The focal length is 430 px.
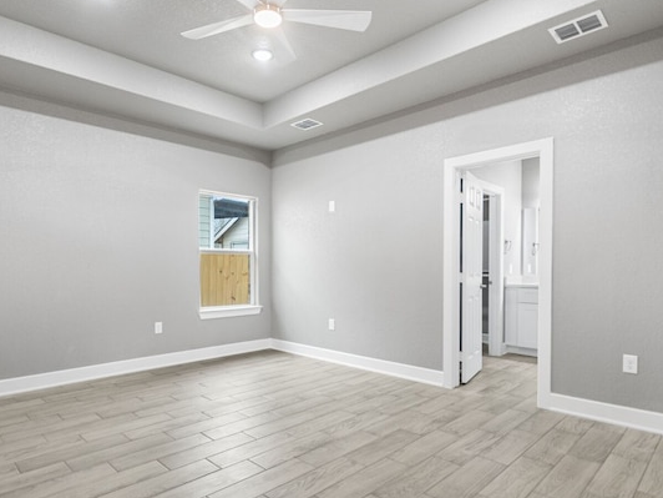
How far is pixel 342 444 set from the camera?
2.71 m

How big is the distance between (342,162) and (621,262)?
290 cm

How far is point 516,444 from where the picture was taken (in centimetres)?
278

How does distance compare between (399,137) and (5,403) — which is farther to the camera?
(399,137)

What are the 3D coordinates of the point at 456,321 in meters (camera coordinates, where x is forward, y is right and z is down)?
(4.11, 1.18, 0.68)

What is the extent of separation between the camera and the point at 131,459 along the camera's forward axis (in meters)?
2.42

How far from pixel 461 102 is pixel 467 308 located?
1953mm

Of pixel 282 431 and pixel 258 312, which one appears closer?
pixel 282 431

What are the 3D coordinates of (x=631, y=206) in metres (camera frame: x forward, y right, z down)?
(3.14, 2.10, -0.30)

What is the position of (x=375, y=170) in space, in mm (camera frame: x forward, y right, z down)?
(4680, 473, -854)

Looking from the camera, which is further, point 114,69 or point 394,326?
point 394,326

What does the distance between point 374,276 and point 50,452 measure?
3.22 meters

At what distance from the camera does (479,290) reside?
4641mm

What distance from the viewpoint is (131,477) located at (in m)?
2.21

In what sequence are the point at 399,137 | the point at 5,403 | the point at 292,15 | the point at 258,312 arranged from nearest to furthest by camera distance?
1. the point at 292,15
2. the point at 5,403
3. the point at 399,137
4. the point at 258,312

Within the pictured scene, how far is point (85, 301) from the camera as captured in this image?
409 centimetres

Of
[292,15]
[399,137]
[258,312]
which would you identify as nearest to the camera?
[292,15]

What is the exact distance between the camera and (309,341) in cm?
534

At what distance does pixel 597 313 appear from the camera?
325 centimetres

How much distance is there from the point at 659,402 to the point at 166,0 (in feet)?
14.3

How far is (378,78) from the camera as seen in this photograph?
3.80 m

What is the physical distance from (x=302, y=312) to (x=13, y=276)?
3110 mm

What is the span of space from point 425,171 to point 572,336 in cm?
192
